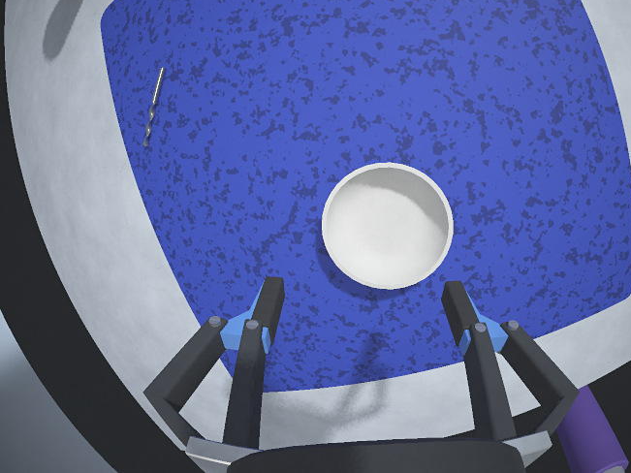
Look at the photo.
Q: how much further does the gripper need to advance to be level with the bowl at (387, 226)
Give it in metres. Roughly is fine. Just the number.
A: 0.08
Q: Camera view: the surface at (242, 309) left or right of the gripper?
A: left
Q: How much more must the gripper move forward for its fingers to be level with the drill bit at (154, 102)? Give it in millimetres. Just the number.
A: 131
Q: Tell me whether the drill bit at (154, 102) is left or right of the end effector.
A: left
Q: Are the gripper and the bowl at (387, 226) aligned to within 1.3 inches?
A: Yes.
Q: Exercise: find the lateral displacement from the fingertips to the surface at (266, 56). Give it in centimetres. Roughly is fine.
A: left 7
